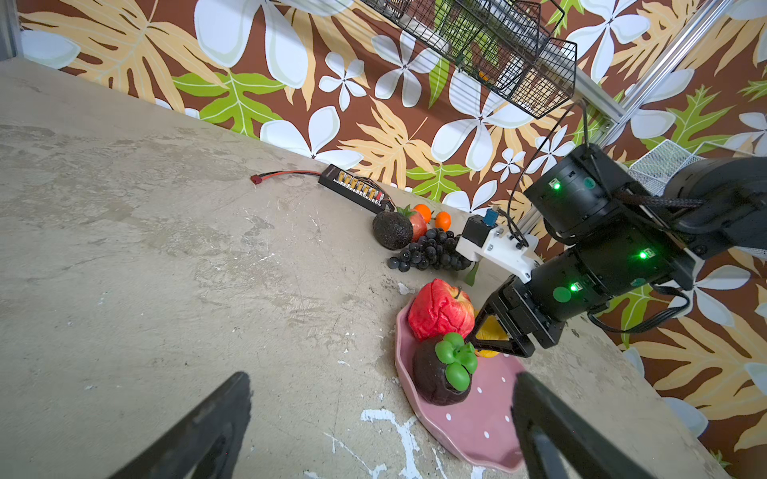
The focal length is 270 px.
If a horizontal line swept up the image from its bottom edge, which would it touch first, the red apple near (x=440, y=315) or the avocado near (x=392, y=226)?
the red apple
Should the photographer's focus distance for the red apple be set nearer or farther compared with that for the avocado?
nearer
